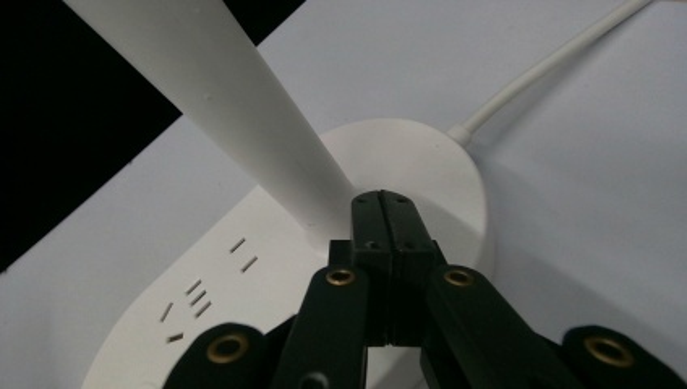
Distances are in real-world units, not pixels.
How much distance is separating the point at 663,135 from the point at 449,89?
0.093 meters

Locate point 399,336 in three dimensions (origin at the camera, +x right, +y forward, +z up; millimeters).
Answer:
(13, 78, -32)

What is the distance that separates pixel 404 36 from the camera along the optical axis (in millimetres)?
238

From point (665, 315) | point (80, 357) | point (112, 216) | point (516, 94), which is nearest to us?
point (665, 315)

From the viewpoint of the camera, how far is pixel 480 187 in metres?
0.115

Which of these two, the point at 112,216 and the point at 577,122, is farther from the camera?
the point at 112,216

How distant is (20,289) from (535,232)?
0.352 m

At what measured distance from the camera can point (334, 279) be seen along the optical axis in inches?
2.68

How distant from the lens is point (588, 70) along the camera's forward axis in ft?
0.520

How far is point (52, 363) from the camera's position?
20.4 centimetres

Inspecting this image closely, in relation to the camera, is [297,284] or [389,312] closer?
[389,312]

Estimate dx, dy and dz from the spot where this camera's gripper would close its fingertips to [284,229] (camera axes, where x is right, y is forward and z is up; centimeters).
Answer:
(-3.2, 2.9, -0.8)

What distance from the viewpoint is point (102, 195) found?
301 mm

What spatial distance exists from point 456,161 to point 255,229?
0.085m

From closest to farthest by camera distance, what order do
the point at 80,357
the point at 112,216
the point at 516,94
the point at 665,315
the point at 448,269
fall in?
1. the point at 448,269
2. the point at 665,315
3. the point at 516,94
4. the point at 80,357
5. the point at 112,216

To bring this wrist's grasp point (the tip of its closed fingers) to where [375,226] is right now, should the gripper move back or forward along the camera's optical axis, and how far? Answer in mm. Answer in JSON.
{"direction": "back", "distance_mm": 29}

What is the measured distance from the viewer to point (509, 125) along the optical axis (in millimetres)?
160

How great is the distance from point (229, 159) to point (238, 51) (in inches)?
7.12

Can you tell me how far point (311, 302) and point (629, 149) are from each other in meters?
0.137

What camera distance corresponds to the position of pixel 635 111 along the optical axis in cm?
13.9

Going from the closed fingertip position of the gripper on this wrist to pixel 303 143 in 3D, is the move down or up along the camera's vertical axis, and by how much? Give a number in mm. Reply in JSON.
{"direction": "up", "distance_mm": 20}

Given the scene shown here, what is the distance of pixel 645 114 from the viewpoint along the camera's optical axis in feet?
0.447

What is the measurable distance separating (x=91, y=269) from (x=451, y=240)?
0.250 meters

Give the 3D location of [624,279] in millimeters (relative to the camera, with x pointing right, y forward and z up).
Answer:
(88, 109, -27)

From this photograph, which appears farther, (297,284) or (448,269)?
(297,284)

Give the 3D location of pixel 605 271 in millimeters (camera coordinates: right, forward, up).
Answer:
(85, 113, -25)

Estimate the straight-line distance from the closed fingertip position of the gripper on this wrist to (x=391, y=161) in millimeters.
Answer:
33
